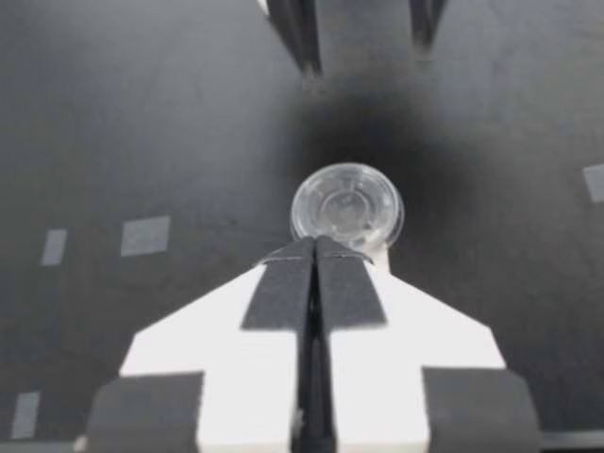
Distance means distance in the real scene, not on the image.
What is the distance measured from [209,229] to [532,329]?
153mm

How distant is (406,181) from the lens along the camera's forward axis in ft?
0.952

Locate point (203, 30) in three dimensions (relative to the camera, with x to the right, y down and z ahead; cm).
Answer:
(-7.1, -11.7, 36.5)

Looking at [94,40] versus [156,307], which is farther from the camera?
[94,40]

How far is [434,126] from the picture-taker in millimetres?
304

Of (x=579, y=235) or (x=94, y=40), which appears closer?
(x=579, y=235)

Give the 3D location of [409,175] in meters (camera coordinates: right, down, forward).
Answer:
(0.043, -0.023, 0.292)

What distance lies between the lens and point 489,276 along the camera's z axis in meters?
0.259

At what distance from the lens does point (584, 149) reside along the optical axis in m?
0.285

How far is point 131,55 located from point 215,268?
0.162 meters

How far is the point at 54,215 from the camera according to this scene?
12.21 inches

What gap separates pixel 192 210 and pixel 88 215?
5.5 centimetres

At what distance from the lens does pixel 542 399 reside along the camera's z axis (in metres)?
0.232

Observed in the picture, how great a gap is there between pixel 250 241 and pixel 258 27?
145mm

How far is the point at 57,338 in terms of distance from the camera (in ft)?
0.901

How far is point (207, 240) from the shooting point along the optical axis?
11.38 inches
